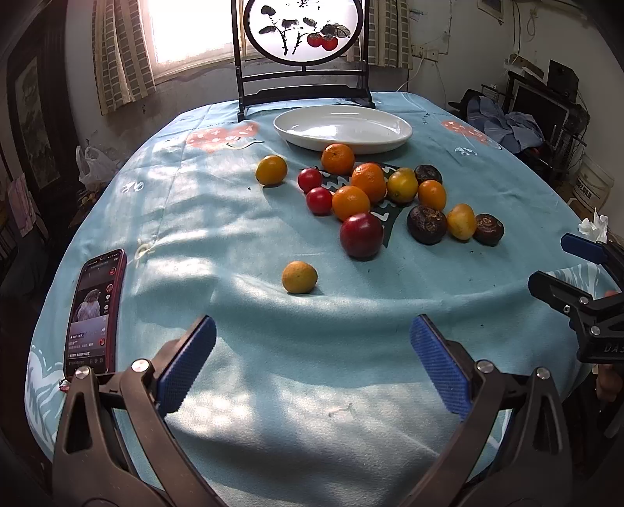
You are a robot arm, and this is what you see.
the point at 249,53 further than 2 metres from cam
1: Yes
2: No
2
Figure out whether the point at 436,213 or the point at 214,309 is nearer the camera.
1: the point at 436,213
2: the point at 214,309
2
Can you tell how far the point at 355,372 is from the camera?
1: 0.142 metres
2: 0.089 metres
1
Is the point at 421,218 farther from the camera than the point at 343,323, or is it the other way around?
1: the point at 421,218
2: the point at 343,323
1
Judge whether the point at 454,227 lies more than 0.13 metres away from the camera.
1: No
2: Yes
2
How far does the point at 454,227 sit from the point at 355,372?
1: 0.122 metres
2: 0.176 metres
2
